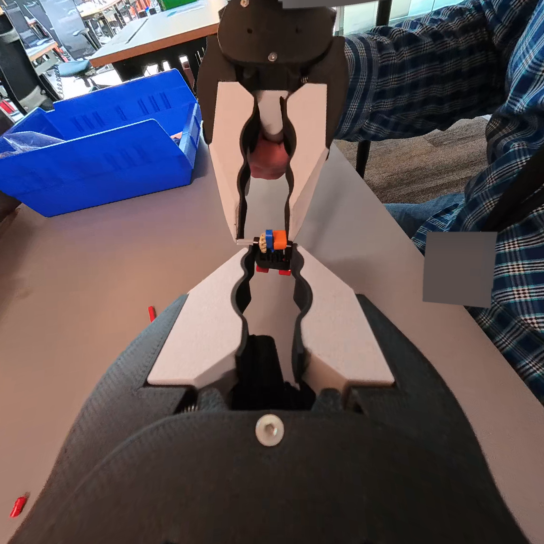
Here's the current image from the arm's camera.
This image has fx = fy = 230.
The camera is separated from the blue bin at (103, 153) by thirty-one centimetres.
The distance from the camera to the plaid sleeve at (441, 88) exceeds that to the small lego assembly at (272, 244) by ten centimetres.
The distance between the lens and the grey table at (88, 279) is twenty-nine centimetres.
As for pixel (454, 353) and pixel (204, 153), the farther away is pixel (204, 153).
